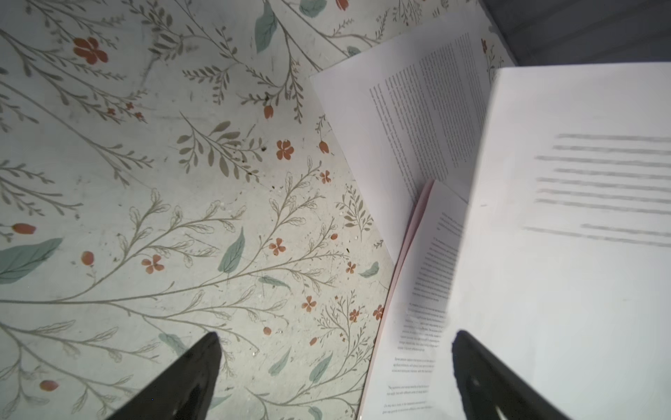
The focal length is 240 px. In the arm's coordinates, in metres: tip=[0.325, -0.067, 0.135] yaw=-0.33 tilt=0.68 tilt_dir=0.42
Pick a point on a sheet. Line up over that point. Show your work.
Sheet: pixel (404, 97)
Where the gripper would land: (258, 271)
Offset right in the picture ≈ 0.167 m
Offset up in the picture ≈ 0.170 m
Picture right, in the arm's axes = (cos(yaw), sin(yaw)) = (cos(-0.33), sin(-0.33)) = (0.946, -0.324)
Picture up, in the arm's axes = (-sin(yaw), cos(yaw)) = (0.324, 0.946)
Move = offset right · picture right + offset up · picture up = 0.167 · (0.946, -0.324) + 0.170 · (0.324, 0.946) = (0.213, 0.107) m
New position = tip + move = (0.325, -0.067) + (0.213, 0.107) = (0.538, 0.040) m
Length of the move = √(0.213² + 0.107²) = 0.238 m
Lined up already (within 0.02 m)? 0.238 ≥ 0.02, so no
